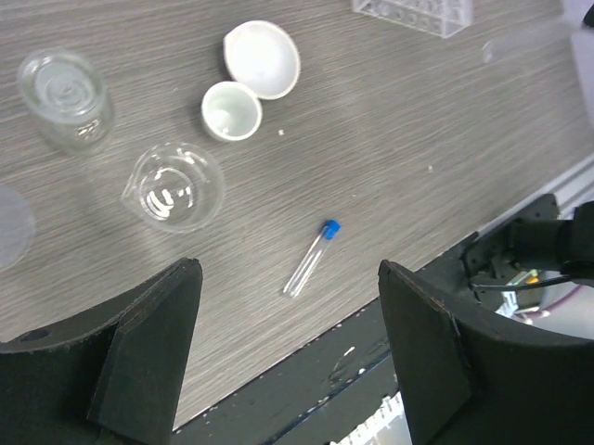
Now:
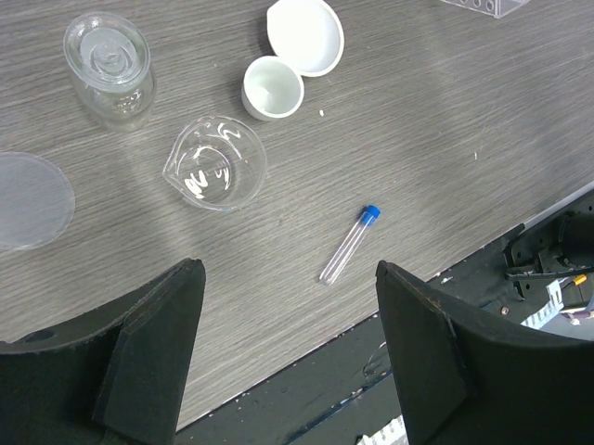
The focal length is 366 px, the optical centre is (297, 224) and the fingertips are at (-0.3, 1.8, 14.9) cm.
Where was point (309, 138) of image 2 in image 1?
[270, 157]
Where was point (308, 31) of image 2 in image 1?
[265, 55]
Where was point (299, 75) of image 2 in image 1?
[256, 99]
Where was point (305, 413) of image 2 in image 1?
[274, 423]
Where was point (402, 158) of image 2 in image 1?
[360, 174]
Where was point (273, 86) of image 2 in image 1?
[231, 109]
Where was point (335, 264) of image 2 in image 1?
[298, 277]
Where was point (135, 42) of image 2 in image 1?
[89, 75]
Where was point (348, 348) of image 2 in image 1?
[313, 357]
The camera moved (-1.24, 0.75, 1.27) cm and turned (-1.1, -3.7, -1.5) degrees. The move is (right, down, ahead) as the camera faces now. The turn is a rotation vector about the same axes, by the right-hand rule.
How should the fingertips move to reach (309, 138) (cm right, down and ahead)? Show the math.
Same point in image 1: (270, 157)
Lens distortion: small
With the camera's turn undone = (270, 157) rotated by (1.1, 3.7, 1.5) degrees = (295, 150)
Disparity in x = 295 − 309 = -14 px
Pixels from centre = 295 − 297 = -2 px
Depth = (focal length × move right − pixels from centre × move ahead) / disparity = (366 × (-1.24) − (-2) × 1.27) / (-14) = (-453.84 − (-2.54)) / (-14) = -451.3 / (-14) = 32.2 cm
Right of the camera = (x − centre x) × depth / focal length = (309 − 297) × 32.2 / 366 = 1.1 cm
Down from the camera = (y − centre y) × depth / focal length = (138 − 224) × 32.2 / 366 = -7.6 cm
From the fingertips = (right, down, depth) − fingertips = (1.1, -7.6, 32.2) − (-0.3, 1.8, 14.9) = (1.4, -9.4, 17.3) cm
Between the fingers? no
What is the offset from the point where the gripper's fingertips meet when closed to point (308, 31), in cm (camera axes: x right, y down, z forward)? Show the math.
Same point in image 1: (265, 55)
Lens distortion: small, but the shift is too small to rely on once the turn is undone
Depth ≈ 29.8 cm
Right of the camera ≈ 0.9 cm
Down from the camera ≈ -15.9 cm
From the fingertips = (right, down, depth) − fingertips = (0.9, -15.9, 29.8) − (-0.3, 1.8, 14.9) = (1.2, -17.7, 14.9) cm
Between the fingers? no
